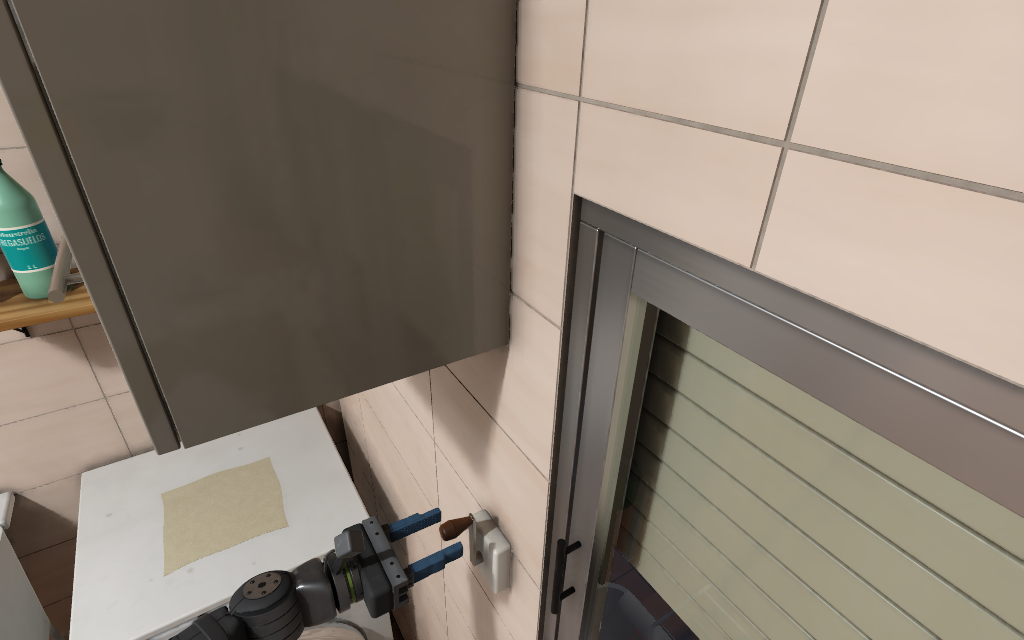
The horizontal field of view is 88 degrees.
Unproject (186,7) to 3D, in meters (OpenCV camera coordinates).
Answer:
(-0.202, -0.194, 0.334)

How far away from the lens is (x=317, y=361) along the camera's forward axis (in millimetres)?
491

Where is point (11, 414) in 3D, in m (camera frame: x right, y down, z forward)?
(-1.194, 0.225, 1.280)

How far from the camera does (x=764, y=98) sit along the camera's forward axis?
288 millimetres

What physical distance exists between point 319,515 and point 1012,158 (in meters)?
1.397

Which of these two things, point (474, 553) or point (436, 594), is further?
point (436, 594)

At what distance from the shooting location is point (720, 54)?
0.303 m

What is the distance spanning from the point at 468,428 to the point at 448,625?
0.710m

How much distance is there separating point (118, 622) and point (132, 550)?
0.587ft

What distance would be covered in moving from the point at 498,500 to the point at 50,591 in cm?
157.8

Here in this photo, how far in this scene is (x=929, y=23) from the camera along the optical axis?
8.70 inches

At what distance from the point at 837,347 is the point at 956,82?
14.1 centimetres

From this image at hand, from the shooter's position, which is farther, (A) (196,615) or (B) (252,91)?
(A) (196,615)

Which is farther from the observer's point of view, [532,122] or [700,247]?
[532,122]

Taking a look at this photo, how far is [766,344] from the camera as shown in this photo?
0.343 metres

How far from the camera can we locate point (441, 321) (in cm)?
54.7

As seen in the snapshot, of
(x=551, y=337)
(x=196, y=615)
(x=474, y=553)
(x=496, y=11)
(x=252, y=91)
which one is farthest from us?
(x=196, y=615)

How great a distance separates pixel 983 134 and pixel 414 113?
14.26 inches

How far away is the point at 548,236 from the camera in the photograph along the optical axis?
49.5 centimetres

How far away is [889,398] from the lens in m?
0.287

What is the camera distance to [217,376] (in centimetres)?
44.7

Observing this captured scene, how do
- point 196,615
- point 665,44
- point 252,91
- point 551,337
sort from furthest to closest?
1. point 196,615
2. point 551,337
3. point 252,91
4. point 665,44

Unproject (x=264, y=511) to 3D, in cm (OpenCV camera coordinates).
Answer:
(-60.8, 47.0, 131.8)
